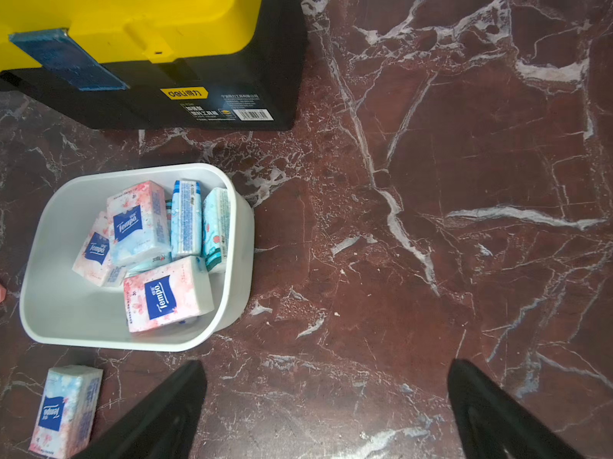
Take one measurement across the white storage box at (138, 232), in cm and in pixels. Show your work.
True span ~ 16.7 cm
Edge pixels: (132, 349), (142, 169)
Span in the image = sqrt((142 - 132)**2 + (349 - 169)**2) = 180 px
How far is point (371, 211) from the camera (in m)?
0.279
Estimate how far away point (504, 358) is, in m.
0.225
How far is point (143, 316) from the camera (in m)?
0.244
